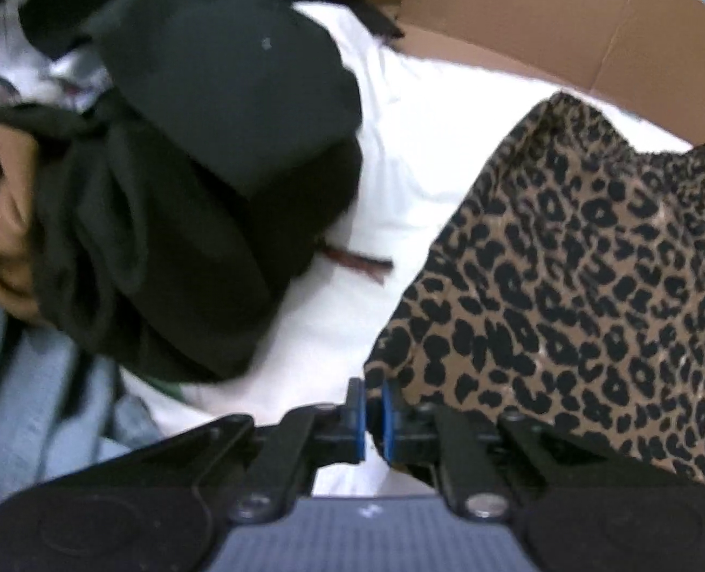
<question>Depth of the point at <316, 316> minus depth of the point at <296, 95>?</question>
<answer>6.3 cm</answer>
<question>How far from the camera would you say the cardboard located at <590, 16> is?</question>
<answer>36.3 cm</answer>
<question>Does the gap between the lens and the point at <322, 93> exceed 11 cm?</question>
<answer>Yes</answer>
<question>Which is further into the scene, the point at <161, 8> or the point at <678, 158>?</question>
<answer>The point at <678, 158></answer>
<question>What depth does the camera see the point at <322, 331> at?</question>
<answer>21.9 cm</answer>
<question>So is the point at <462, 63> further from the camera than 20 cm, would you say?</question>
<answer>Yes</answer>
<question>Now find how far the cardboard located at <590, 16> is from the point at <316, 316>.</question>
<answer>51.9 cm</answer>
